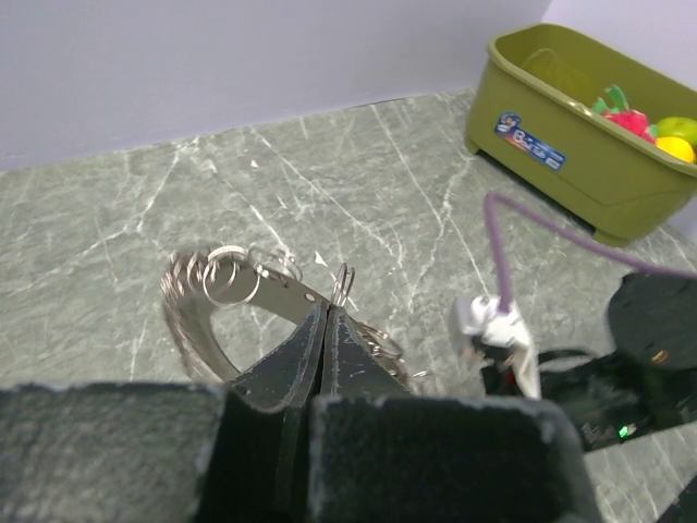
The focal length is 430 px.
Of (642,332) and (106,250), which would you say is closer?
(642,332)

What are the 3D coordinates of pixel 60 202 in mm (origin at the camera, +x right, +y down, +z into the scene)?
(-352, -76, 519)

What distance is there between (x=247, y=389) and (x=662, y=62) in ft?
3.009

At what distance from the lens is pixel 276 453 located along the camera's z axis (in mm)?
51

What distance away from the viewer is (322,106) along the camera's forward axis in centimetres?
74.6

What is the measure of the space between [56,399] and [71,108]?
2.049 ft

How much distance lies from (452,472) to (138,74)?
63.5cm

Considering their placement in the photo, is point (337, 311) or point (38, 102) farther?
point (38, 102)

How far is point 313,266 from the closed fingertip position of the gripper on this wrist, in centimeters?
38.1

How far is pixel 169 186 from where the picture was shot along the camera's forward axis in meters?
0.568

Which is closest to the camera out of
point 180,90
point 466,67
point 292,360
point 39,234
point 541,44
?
point 292,360

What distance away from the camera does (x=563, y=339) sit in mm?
528

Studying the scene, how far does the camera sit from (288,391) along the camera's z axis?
0.076m

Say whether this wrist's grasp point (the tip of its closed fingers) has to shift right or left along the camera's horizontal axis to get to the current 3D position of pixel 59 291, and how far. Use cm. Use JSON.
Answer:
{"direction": "left", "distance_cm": 29.8}

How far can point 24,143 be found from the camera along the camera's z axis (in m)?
0.526

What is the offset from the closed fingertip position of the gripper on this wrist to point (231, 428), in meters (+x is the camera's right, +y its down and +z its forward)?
(-0.005, -0.002, -0.110)

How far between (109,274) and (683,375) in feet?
1.663

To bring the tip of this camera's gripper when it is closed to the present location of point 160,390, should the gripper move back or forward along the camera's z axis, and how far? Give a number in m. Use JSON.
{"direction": "back", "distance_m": 0.115}

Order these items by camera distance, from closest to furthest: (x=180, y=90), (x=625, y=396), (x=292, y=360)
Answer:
(x=292, y=360) → (x=625, y=396) → (x=180, y=90)

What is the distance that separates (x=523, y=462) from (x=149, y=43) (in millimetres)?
624

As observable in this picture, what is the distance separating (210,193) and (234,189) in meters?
0.033

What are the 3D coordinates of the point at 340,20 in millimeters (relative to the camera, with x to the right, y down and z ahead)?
(-10, -368, 639)

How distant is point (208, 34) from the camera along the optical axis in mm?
552

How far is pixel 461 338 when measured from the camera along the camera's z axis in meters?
0.275

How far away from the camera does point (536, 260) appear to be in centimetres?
60.8

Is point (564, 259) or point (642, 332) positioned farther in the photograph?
point (564, 259)

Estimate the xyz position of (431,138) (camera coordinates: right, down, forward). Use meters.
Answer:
(0.150, -0.223, 0.756)
